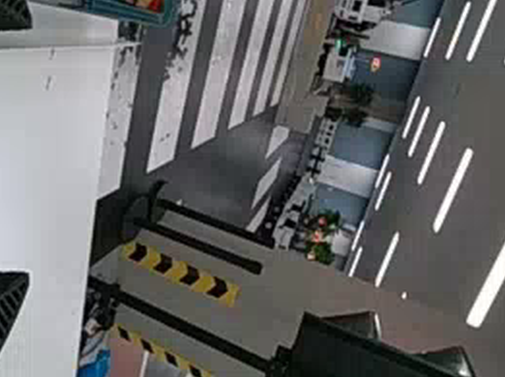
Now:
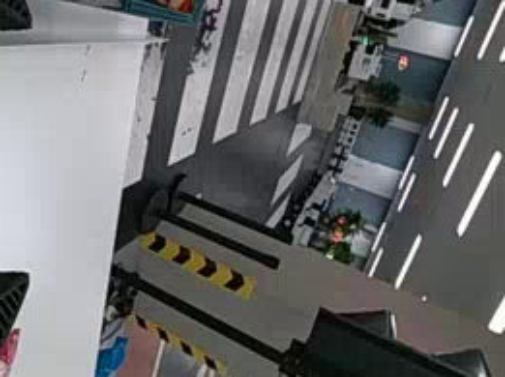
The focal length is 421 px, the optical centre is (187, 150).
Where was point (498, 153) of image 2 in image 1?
[469, 150]
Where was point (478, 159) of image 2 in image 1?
[451, 156]
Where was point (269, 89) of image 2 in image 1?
[246, 93]
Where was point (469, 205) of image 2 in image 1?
[443, 202]
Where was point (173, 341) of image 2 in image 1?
[157, 351]
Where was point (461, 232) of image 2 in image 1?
[437, 229]
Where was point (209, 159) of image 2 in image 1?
[188, 165]
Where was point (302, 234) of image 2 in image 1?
[283, 237]
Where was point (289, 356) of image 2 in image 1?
[275, 364]
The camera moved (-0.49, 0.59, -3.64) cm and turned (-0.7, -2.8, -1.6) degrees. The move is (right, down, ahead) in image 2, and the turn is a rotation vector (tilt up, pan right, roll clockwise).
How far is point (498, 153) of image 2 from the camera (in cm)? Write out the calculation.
In image 1: (469, 150)
Lens distortion: small
Corrected for the turn = (469, 150) rotated by (0.7, 2.8, 1.6) degrees = (500, 153)
Shift in x = 500 − 498 = 2 px, too small to triangulate
Depth ≈ 545.0 cm
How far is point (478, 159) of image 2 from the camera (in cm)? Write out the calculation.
In image 1: (451, 156)
Lens distortion: small
Corrected for the turn = (451, 156) rotated by (0.7, 2.8, 1.6) degrees = (480, 159)
Shift in x = 480 − 478 = 2 px, too small to triangulate
Depth ≈ 621.3 cm
